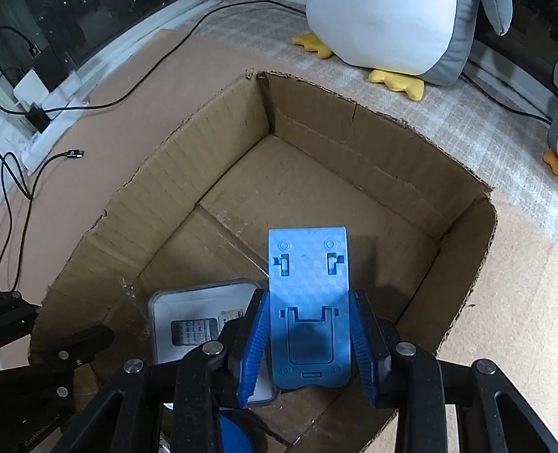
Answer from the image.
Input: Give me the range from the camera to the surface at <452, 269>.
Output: 12cm
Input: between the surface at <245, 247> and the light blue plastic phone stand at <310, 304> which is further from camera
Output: The surface at <245, 247>
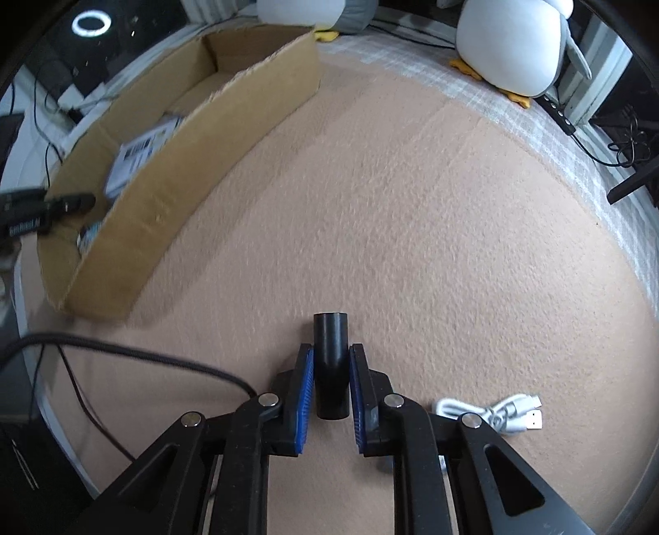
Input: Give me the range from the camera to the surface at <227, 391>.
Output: 13cm
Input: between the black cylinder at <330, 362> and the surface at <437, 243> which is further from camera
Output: The surface at <437, 243>
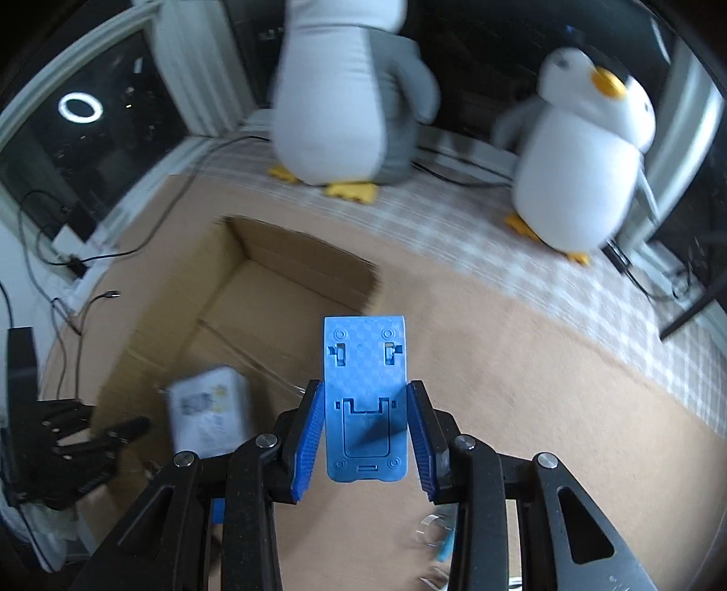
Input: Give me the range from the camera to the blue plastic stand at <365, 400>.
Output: 11cm
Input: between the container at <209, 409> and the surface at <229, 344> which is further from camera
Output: The surface at <229, 344>
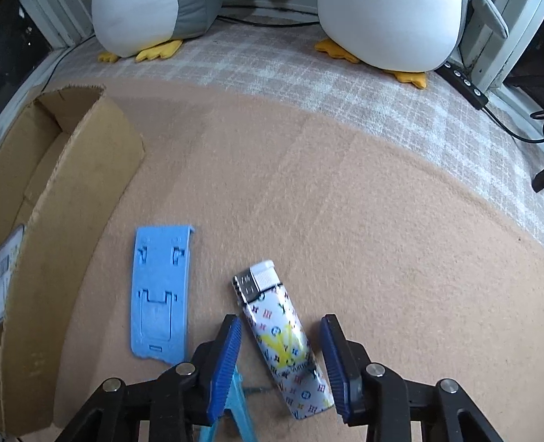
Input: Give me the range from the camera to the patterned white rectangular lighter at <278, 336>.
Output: 11cm
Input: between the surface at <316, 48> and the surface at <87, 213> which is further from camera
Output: The surface at <316, 48>
